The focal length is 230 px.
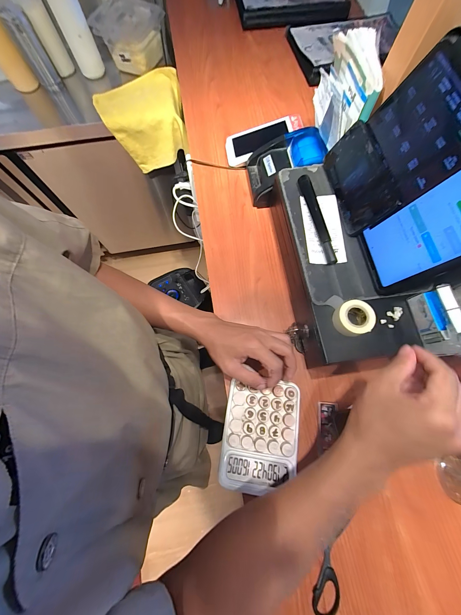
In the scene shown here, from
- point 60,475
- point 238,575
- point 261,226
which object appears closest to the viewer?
point 60,475

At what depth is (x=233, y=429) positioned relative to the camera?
1.126 feet

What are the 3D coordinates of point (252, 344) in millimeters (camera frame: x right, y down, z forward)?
(29, 50, 312)

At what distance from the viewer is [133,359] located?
0.271 meters

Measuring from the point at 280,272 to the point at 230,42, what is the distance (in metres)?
0.737

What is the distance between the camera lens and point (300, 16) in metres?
0.671

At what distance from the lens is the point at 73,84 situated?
0.747 meters

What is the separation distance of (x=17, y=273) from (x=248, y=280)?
1.088 ft

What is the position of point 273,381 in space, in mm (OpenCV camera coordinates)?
(59, 102, 319)

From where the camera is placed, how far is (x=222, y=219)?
0.493 metres

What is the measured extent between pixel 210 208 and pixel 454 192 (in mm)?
392

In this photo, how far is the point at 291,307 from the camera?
16.91 inches

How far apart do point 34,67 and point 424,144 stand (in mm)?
1031

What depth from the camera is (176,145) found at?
76.6 cm

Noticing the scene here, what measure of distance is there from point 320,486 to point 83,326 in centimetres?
27.8

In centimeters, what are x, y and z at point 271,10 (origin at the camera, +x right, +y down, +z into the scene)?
(12.0, -86.4, 67.4)

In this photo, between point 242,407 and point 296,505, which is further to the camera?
point 242,407

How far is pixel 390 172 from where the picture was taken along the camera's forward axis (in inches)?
12.36

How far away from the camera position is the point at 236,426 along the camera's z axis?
34.5 cm

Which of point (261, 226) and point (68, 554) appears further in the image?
point (261, 226)

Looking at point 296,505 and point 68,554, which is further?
point 296,505

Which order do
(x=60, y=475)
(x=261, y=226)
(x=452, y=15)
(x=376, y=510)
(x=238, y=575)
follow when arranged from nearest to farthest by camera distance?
(x=60, y=475) → (x=238, y=575) → (x=452, y=15) → (x=376, y=510) → (x=261, y=226)

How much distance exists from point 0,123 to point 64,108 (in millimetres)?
377
